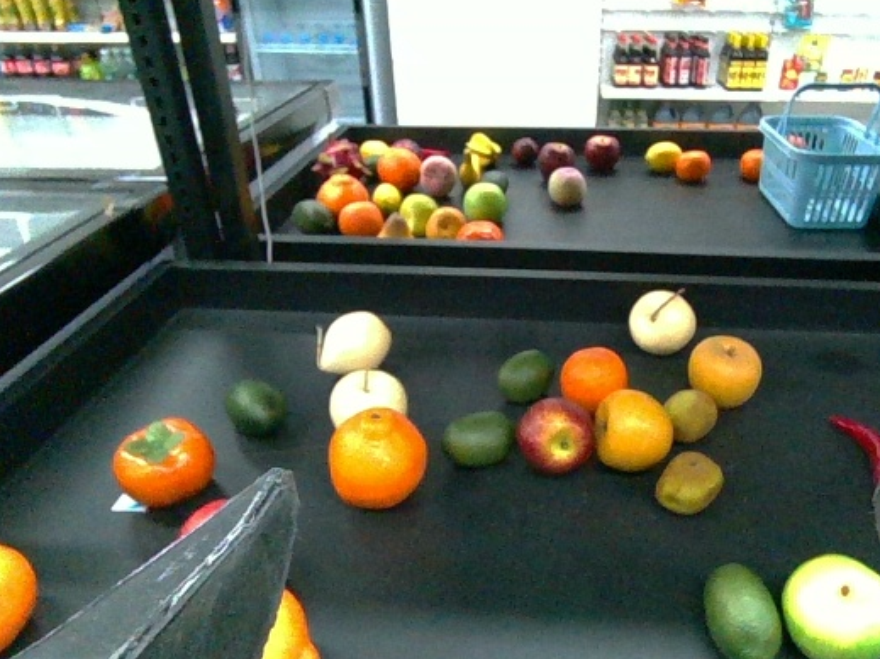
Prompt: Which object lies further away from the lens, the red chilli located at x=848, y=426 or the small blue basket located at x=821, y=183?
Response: the small blue basket

